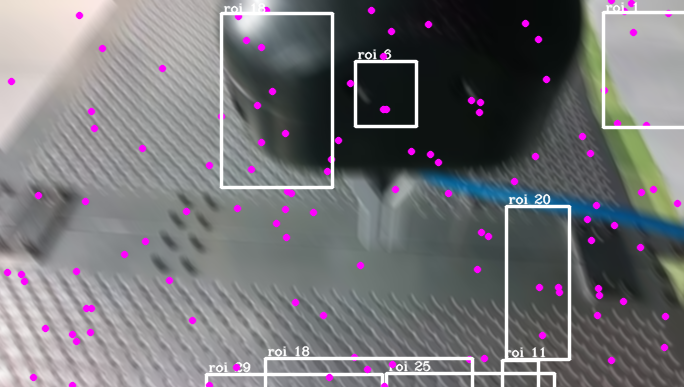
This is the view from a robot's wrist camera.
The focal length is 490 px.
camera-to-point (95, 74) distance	0.728 m
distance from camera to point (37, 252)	0.519 m
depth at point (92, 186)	0.587 m
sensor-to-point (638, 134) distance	0.670 m
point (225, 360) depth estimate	0.451 m
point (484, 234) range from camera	0.554 m
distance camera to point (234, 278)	0.508 m
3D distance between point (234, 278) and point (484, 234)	0.279 m
